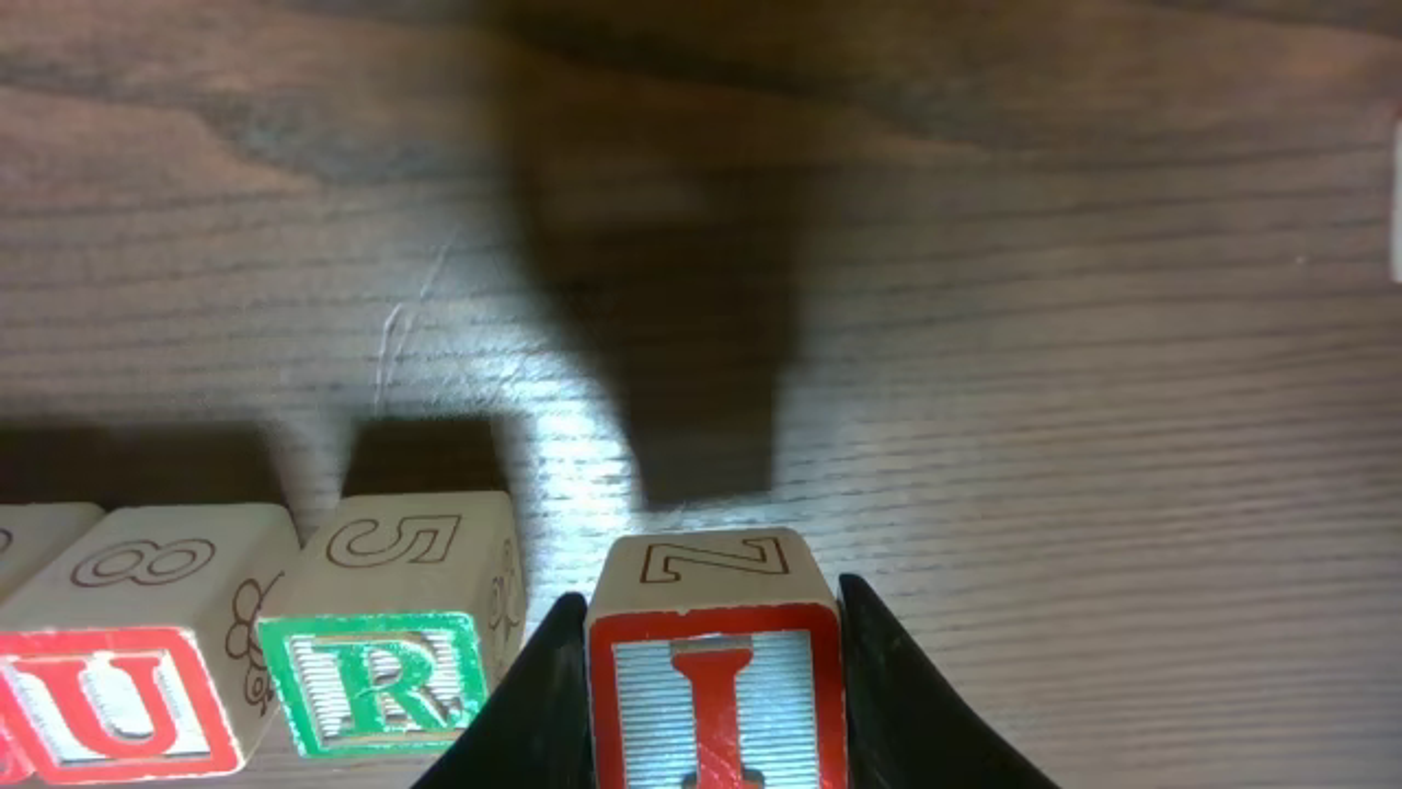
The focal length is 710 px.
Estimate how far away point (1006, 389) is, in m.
0.122
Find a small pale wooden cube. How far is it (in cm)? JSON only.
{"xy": [134, 669], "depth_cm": 9.8}
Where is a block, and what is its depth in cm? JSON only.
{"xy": [391, 623], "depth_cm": 9.9}
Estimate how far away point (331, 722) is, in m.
0.105
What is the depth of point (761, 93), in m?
0.101
